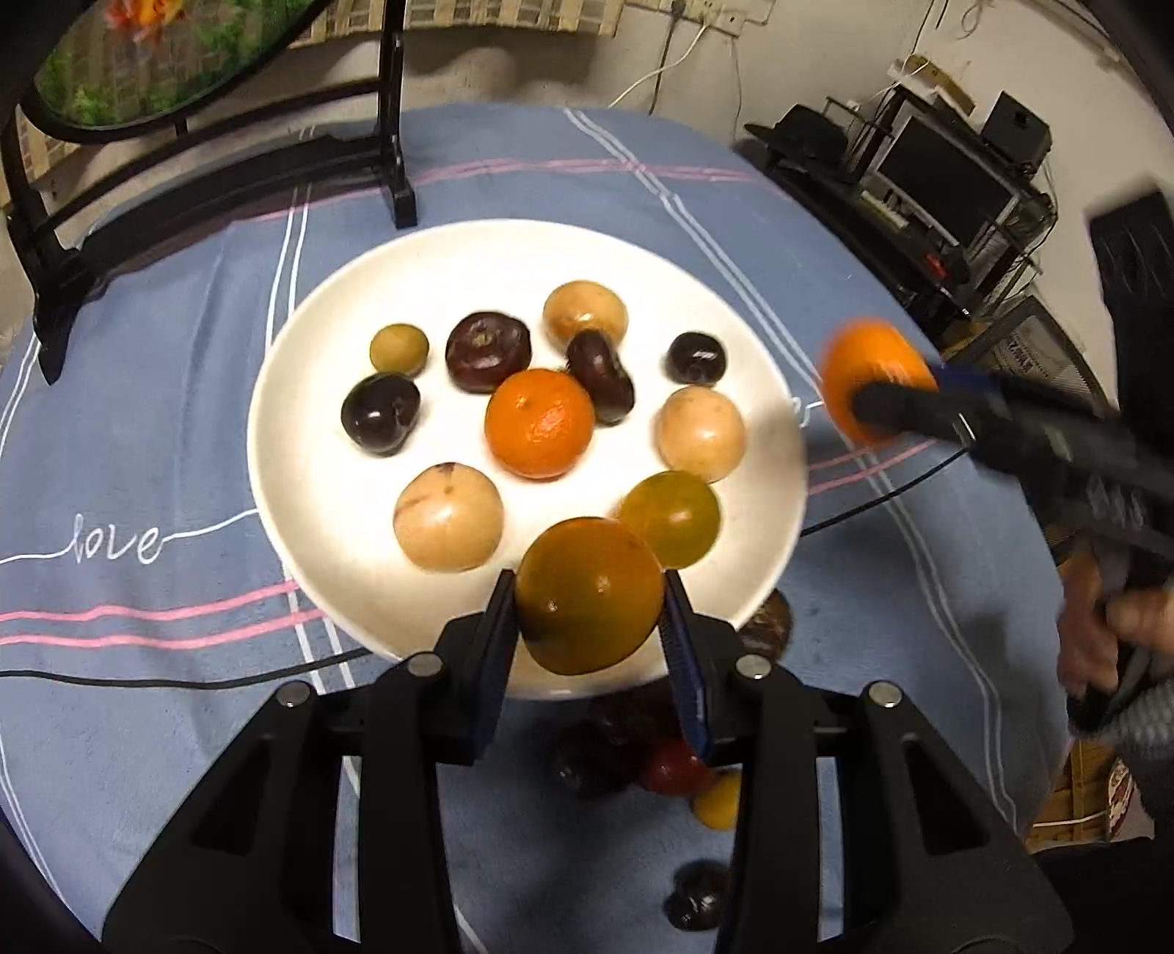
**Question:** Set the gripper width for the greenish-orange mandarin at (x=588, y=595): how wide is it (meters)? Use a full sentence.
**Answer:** A gripper closing on the greenish-orange mandarin at (x=588, y=595) needs an opening of about 0.036 meters.

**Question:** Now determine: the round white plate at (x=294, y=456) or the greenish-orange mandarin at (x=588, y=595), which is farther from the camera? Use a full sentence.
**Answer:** Measured from the camera, the farther of the round white plate at (x=294, y=456) and the greenish-orange mandarin at (x=588, y=595) is the round white plate.

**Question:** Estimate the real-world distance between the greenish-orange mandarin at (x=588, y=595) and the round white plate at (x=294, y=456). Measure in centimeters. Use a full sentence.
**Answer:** The distance from the greenish-orange mandarin at (x=588, y=595) to the round white plate at (x=294, y=456) is 13.9 centimeters.

